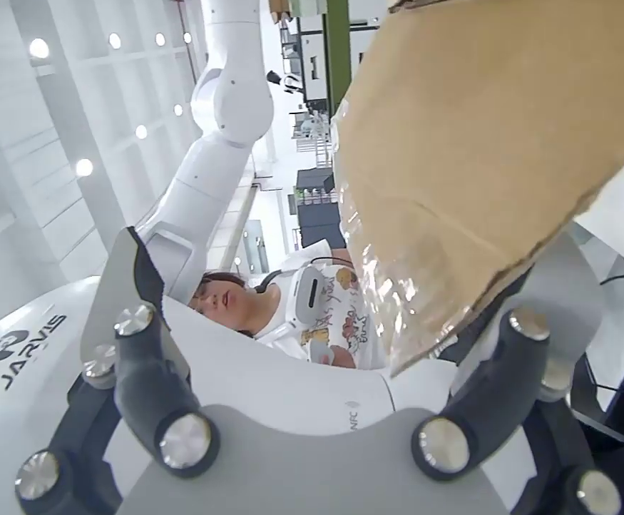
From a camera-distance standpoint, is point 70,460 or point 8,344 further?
point 8,344

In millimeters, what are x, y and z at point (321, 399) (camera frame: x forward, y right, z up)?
(335, 8, -131)

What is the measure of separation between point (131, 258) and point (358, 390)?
11.38 inches

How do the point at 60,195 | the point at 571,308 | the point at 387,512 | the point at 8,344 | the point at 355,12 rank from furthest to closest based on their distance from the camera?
the point at 60,195, the point at 355,12, the point at 8,344, the point at 571,308, the point at 387,512

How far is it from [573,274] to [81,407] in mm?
115

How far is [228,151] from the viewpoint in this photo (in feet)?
1.59

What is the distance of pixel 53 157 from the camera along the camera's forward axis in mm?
4394

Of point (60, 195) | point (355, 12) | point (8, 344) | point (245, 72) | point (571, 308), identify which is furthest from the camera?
point (60, 195)

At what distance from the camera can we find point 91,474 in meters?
0.07

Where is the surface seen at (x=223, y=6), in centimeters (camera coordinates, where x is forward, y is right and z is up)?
(40.1, -12.0, 32.8)

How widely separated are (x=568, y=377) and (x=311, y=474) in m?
0.06

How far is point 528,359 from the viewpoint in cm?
6.7

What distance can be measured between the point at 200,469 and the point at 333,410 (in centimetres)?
28.7

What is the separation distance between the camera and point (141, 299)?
0.316 feet

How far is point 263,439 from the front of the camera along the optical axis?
0.06 m

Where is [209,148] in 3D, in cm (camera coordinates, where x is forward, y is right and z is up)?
(48.0, -15.2, 15.8)

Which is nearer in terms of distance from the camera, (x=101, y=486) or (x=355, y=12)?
(x=101, y=486)

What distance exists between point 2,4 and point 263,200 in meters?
4.86

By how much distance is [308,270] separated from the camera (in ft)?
2.65

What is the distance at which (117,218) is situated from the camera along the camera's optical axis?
526.1 centimetres

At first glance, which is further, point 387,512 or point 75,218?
point 75,218

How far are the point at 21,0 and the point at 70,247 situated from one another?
321.5 centimetres

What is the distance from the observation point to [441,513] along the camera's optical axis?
0.174 ft
